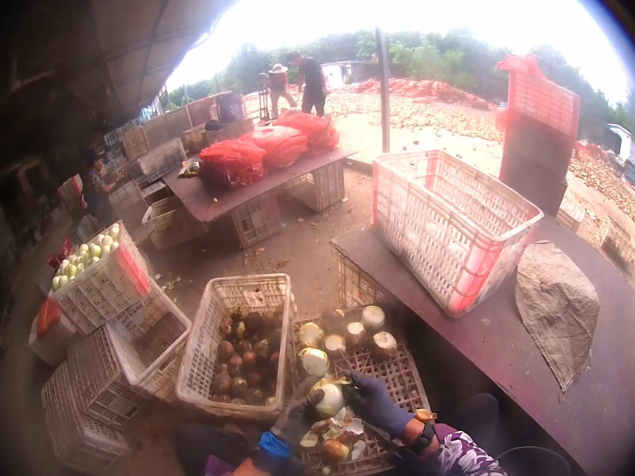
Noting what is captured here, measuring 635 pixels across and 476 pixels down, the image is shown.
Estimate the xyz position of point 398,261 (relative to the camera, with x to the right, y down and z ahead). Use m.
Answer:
(0.235, 0.065, 0.675)

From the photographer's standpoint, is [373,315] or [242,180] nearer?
[373,315]

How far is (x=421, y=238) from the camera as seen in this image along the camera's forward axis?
57.3 centimetres

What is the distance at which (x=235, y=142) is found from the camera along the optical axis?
1.25m

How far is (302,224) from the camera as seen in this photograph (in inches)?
51.16

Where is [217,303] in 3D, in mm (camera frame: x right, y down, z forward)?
(-374, 239, 834)

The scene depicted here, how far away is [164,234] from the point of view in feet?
4.33

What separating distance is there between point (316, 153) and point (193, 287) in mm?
967

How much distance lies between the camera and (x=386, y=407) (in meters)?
0.30

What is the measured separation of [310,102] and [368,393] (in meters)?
2.41

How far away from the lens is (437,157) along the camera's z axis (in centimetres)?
70.5

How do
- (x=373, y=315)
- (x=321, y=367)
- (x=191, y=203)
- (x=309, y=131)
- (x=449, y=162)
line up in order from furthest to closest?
(x=309, y=131) → (x=191, y=203) → (x=449, y=162) → (x=373, y=315) → (x=321, y=367)

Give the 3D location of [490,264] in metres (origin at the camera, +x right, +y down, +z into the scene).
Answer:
(0.363, 0.046, 0.414)

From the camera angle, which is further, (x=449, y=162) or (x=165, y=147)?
(x=165, y=147)

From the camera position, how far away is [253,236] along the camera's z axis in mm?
1224

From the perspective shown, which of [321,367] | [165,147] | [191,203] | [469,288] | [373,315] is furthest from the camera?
[165,147]

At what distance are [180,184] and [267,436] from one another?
1.52 meters

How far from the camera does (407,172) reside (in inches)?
28.27

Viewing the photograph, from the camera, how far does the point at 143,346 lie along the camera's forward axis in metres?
0.90

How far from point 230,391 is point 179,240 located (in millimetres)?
1008

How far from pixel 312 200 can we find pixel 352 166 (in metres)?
0.43

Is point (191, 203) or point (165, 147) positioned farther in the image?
point (165, 147)

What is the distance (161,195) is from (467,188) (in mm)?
1936
